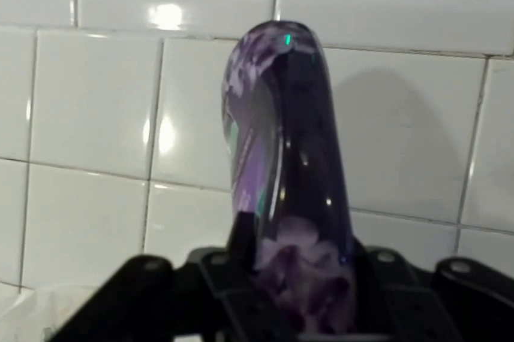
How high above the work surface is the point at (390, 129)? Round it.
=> Its height is 0.00 meters.
